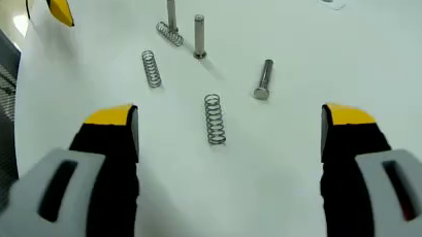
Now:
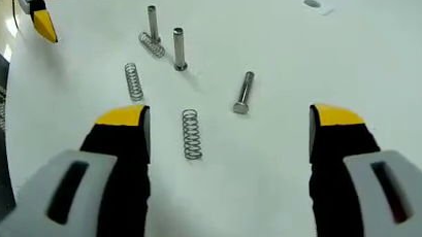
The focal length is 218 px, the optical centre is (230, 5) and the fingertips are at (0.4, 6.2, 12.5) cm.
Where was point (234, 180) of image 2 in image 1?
[256, 166]
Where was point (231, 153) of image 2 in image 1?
[253, 138]
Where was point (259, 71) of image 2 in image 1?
[277, 60]
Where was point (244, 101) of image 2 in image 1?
[264, 87]
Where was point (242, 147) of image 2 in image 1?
[264, 133]
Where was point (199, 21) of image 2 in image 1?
[216, 12]
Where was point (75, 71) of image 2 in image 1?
[90, 58]
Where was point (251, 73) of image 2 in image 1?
[270, 61]
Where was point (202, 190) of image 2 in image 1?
[223, 176]
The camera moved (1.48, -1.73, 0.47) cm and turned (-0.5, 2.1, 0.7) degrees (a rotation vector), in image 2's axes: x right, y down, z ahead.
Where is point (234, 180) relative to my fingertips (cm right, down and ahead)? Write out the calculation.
Same point in image 1: (256, 166)
Lens distortion: too large to triangulate
Estimated depth: about 14.2 cm
Right of the camera: about 0.4 cm
Down from the camera: about 15.1 cm
From the fingertips = (right, down, depth) - fingertips = (0.4, 15.1, 14.2) - (0.4, 6.2, 12.5) = (0.0, 8.9, 1.7) cm
Between the fingers? no
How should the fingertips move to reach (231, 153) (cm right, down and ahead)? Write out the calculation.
Same point in image 1: (253, 138)
Lens distortion: too large to triangulate
Estimated depth: about 16.9 cm
Right of the camera: about 0.1 cm
Down from the camera: about 13.8 cm
From the fingertips = (right, down, depth) - fingertips = (0.1, 13.8, 16.9) - (0.4, 6.2, 12.5) = (-0.3, 7.6, 4.4) cm
Between the fingers? no
